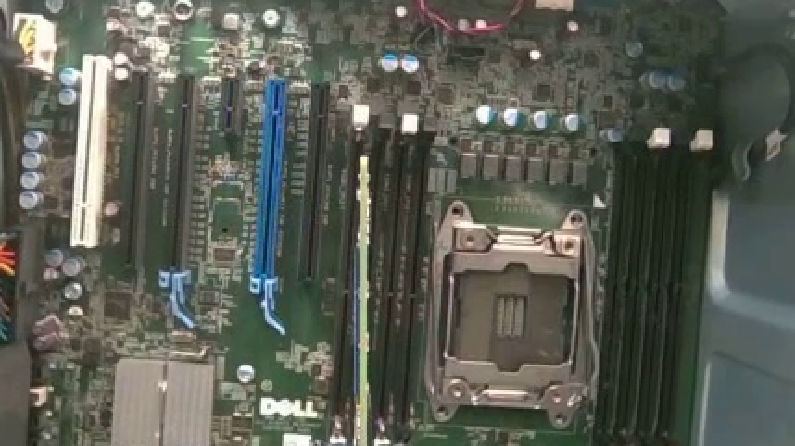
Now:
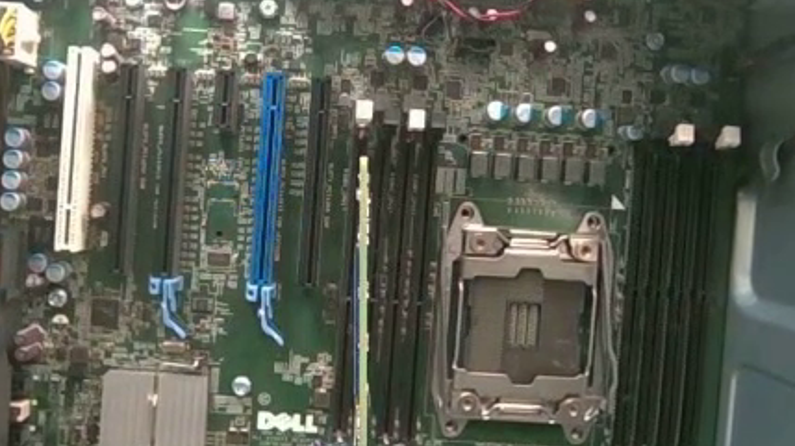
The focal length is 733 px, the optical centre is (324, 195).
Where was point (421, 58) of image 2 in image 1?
[414, 65]
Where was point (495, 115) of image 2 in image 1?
[484, 119]
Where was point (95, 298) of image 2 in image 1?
[108, 291]
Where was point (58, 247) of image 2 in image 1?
[74, 242]
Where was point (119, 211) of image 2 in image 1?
[131, 210]
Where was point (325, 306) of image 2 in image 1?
[324, 298]
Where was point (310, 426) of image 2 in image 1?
[310, 411]
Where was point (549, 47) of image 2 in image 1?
[534, 55]
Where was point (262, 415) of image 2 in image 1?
[265, 401]
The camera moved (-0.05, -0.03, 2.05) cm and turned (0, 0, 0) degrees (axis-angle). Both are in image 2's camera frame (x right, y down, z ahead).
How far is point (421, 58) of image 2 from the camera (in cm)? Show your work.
Same point in image 1: (414, 65)
Lens distortion: small
Without the rotation = (414, 65) rotated by (0, 0, 0) degrees = (414, 65)
Disparity in x = 414 - 421 = -7 px, too small to triangulate
Depth ~ 31.1 cm
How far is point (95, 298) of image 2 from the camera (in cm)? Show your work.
Same point in image 1: (108, 291)
Lens distortion: small
Without the rotation = (108, 291) rotated by (0, 0, 0) degrees = (108, 291)
Disparity in x = 108 - 95 = 13 px
Pixels from centre = 108 - 324 = -216 px
Depth = (focal length * move right - pixels from centre * move ahead) / disparity = (733 * (-0.05) - (-216) * 2.05) / 13 = (-36.65 - (-442.8)) / 13 = 406.15 / 13 = 31.2 cm
